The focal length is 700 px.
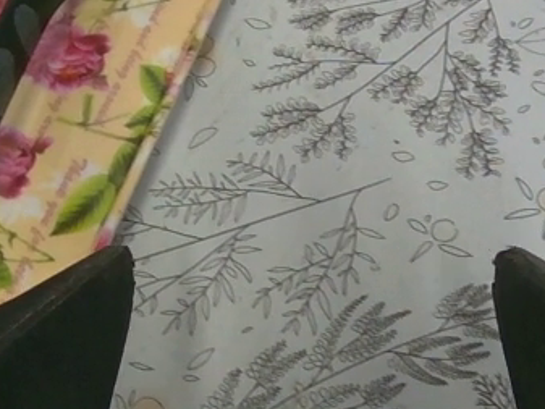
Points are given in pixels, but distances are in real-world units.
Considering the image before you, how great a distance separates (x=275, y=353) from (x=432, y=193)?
7.2 centimetres

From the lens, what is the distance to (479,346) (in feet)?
0.67

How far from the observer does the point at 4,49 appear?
22.5 centimetres

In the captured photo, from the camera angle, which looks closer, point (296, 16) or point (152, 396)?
point (152, 396)

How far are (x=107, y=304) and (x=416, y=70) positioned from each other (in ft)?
0.50

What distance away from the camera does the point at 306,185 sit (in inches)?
9.14

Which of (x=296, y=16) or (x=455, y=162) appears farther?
(x=296, y=16)

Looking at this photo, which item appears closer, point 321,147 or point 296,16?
point 321,147

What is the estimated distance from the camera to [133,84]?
0.25m

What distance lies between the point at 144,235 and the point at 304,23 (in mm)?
98

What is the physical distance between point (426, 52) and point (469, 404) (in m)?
0.12

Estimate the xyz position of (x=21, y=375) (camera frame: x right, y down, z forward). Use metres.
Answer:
(-0.034, 0.023, 0.097)

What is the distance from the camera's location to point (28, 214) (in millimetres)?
235

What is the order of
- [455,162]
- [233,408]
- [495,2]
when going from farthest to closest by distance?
[495,2] → [455,162] → [233,408]

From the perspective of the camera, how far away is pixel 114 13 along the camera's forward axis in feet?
0.87

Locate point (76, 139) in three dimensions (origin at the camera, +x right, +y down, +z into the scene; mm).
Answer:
(-67, -22, 244)

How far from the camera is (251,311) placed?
0.22 meters

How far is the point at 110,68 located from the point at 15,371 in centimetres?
17.6

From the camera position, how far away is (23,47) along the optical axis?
0.769 feet

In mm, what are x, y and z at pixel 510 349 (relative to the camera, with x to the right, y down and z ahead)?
(46, 28, 134)

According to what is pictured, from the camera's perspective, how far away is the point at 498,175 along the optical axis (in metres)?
0.23

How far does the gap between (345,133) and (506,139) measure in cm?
5.4

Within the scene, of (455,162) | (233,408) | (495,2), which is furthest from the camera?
(495,2)
